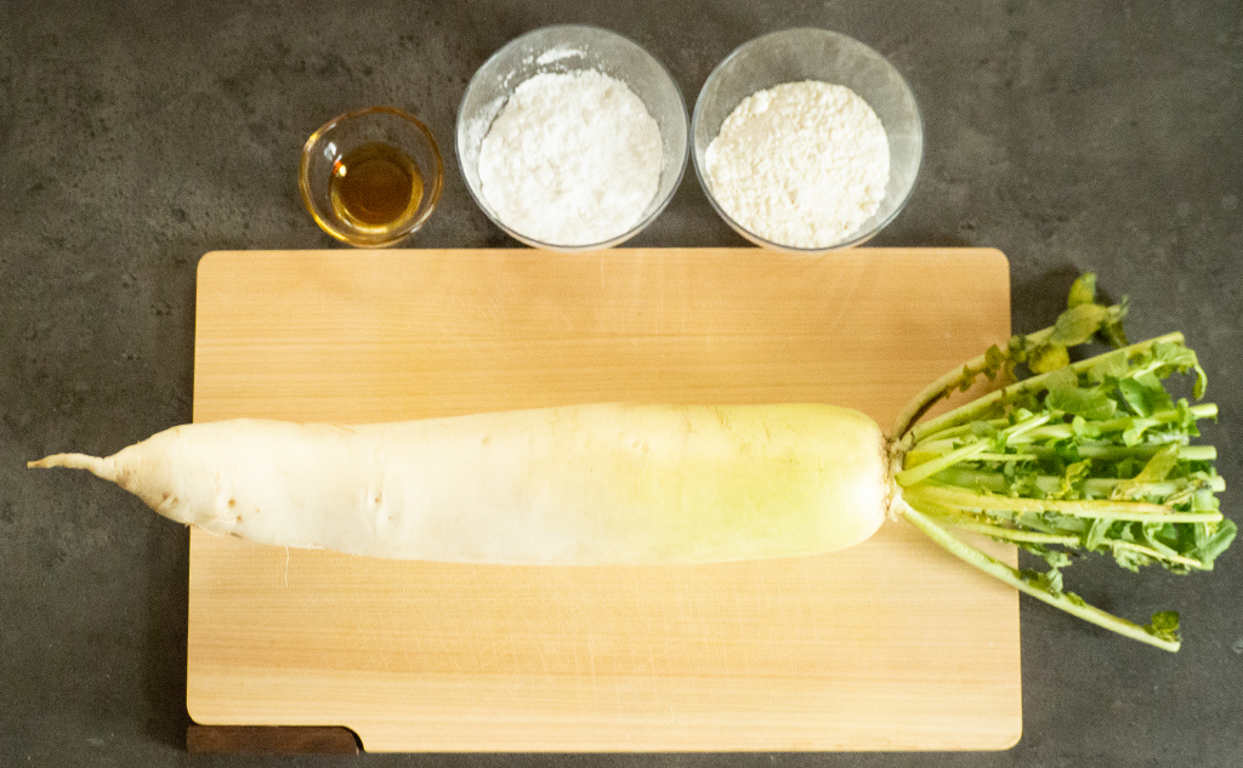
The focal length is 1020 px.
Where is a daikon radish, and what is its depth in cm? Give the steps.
Pixel: (743, 474)
Endpoints: (39, 466), (1213, 458)
Size in pixels = sqrt((1213 - 39)^2 + (466 - 458)^2) = 1174 px
Physical size ≈ 50.3 cm
Depth = focal length * physical size / size in pixels = 1020 * 50.3 / 1174 = 43.7 cm
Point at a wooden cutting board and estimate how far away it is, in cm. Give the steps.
Pixel: (597, 621)
Endpoints: (193, 534), (1014, 553)
Size in pixels = sqrt((1014 - 193)^2 + (553 - 534)^2) = 821 px
Physical size ≈ 38.9 cm
Depth = focal length * physical size / size in pixels = 1020 * 38.9 / 821 = 48.3 cm
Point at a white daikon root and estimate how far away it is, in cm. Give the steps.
Pixel: (527, 484)
Endpoints: (37, 466), (887, 484)
Size in pixels = sqrt((887 - 37)^2 + (484 - 466)^2) = 850 px
Physical size ≈ 36.7 cm
Depth = focal length * physical size / size in pixels = 1020 * 36.7 / 850 = 44.0 cm
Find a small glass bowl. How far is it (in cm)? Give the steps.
Pixel: (573, 60)
Endpoints: (466, 92), (687, 119)
Size in pixels = sqrt((687 - 466)^2 + (119 - 92)^2) = 223 px
Physical size ≈ 10.5 cm
Depth = focal length * physical size / size in pixels = 1020 * 10.5 / 223 = 48.0 cm
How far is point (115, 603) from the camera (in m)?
0.508
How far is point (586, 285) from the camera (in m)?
0.485
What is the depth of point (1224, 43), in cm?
51.3
